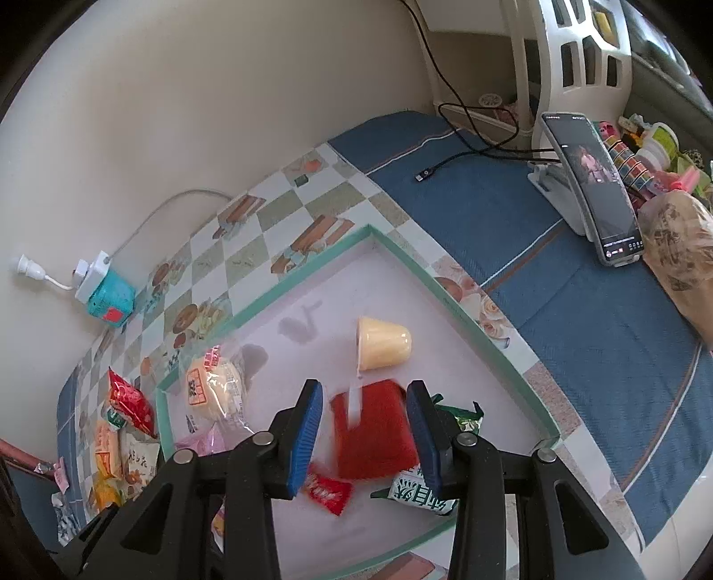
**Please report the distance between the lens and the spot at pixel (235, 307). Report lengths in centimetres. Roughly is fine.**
I'd estimate 29cm.

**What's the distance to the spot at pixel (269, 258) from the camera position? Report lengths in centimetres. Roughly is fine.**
Roughly 31cm from the viewpoint.

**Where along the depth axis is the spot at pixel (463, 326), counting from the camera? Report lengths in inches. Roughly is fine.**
About 7in.

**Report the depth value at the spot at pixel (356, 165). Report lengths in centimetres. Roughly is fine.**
I'd estimate 35cm.

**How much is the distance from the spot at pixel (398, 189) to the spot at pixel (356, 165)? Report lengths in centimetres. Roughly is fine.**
I'd say 10cm.

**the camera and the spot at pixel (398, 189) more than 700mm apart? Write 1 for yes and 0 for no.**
0

